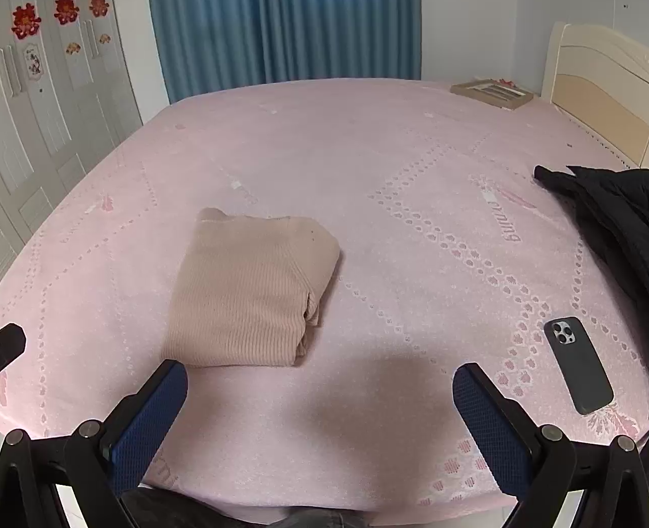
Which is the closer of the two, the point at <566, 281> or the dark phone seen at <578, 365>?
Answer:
The dark phone seen at <578, 365>.
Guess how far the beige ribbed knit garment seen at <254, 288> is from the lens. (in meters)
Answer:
Approximately 0.367 m.
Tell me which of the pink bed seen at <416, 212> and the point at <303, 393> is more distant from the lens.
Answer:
The pink bed seen at <416, 212>.
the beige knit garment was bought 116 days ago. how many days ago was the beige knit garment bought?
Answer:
it was bought 116 days ago.
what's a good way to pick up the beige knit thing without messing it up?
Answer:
grip it gently, keeping the folds together
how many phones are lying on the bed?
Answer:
just one
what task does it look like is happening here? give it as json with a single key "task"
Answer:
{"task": "folding or tidying clothes on a bed"}
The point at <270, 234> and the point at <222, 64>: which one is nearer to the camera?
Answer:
The point at <270, 234>.
